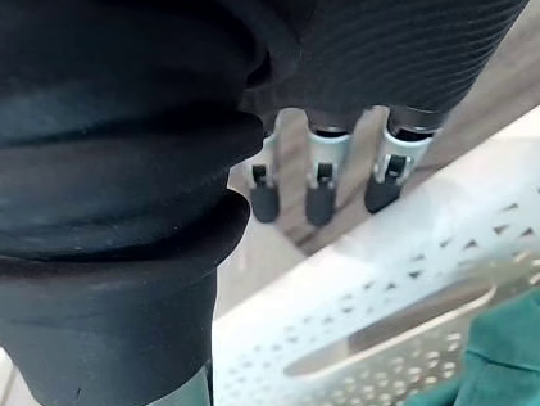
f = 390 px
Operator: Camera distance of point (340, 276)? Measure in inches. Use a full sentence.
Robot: From where the picture was taken, point (340, 276) is about 6.6 in away.
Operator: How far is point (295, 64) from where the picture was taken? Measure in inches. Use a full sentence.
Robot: From where the picture was taken, point (295, 64) is about 2.7 in away.
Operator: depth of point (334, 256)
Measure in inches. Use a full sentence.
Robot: From the lens, point (334, 256) is about 6.5 in away.
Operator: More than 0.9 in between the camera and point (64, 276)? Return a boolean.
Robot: true
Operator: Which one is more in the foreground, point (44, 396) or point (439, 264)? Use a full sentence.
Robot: Looking at point (44, 396) and point (439, 264), what sits nearer the lens is point (44, 396).
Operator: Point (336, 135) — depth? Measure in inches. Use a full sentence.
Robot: From the lens, point (336, 135) is about 5.5 in away.
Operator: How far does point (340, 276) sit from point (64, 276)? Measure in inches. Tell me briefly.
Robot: Straight-line distance, point (64, 276) to point (340, 276): 5.1 in.
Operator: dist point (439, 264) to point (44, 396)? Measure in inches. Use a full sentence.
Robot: Measured point to point, point (439, 264) and point (44, 396) are 5.5 in apart.
